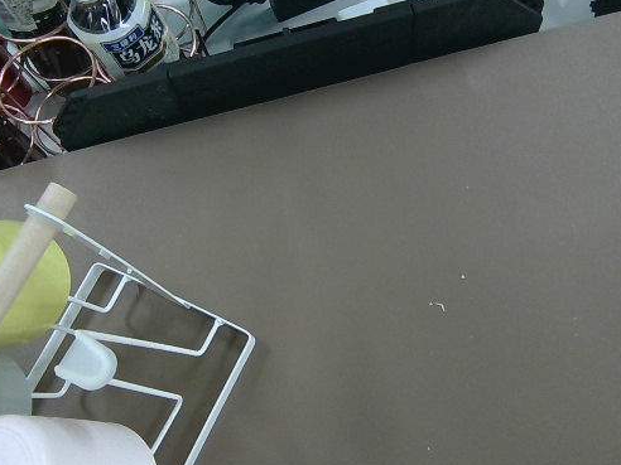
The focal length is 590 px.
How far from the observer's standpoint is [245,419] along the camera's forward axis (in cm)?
38.2

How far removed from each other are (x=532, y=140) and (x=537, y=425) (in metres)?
0.199

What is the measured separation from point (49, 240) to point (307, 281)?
192mm

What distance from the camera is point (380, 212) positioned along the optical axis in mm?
422

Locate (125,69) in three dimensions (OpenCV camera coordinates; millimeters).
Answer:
(-140, -123, 446)

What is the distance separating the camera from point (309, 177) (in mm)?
439

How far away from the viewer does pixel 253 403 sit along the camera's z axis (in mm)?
384

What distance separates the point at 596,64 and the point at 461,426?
0.287m

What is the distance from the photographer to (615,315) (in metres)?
0.379

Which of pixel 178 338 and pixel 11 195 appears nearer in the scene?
pixel 178 338

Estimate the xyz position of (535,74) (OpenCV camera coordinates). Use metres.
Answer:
(0.171, -0.120, 0.447)

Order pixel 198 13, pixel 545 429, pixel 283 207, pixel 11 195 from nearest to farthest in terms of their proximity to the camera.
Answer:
pixel 545 429 → pixel 283 207 → pixel 11 195 → pixel 198 13

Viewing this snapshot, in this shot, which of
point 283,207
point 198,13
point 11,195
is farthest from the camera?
point 198,13

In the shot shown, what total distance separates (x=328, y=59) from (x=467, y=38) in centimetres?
11.0

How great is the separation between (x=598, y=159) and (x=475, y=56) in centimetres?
12.2

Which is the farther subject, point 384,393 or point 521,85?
point 521,85

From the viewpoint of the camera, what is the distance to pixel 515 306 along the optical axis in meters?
0.388

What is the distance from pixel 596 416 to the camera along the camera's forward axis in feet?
1.178

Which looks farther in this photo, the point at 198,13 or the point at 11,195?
the point at 198,13

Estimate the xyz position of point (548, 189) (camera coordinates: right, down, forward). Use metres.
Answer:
(0.167, -0.030, 0.414)

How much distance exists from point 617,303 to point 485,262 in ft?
0.284

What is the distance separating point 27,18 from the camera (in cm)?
49.7

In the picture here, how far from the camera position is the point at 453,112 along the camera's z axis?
0.444 metres
